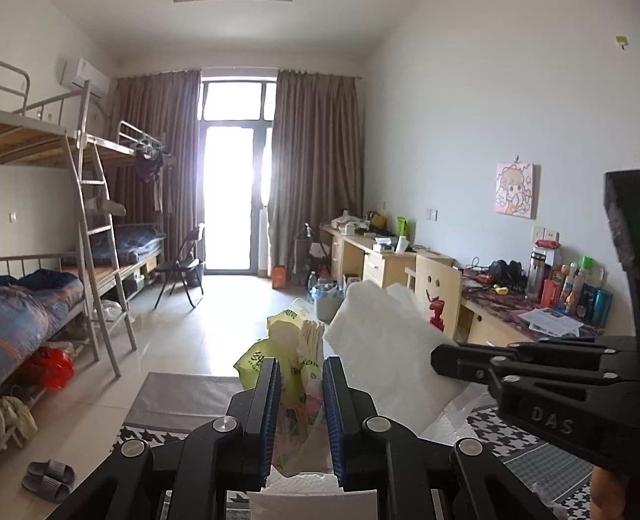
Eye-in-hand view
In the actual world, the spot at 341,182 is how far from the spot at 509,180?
~8.3 ft
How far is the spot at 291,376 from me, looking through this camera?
~0.4 ft
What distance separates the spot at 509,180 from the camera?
~4.8 ft
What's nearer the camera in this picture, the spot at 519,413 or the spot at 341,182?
the spot at 519,413
